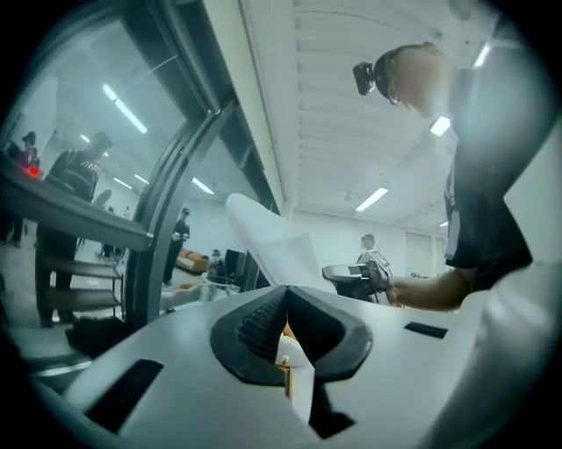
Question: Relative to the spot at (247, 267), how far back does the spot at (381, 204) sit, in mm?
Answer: The gap is 1022 millimeters.

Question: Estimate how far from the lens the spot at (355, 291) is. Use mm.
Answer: Close to 233 millimeters.

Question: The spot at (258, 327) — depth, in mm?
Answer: Maybe 69 millimeters.

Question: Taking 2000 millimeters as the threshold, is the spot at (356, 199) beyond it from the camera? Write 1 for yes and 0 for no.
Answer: 1

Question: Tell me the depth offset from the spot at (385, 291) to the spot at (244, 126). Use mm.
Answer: It's 742 millimeters farther away.

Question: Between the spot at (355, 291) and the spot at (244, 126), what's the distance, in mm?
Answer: Best guess: 1312 millimeters.

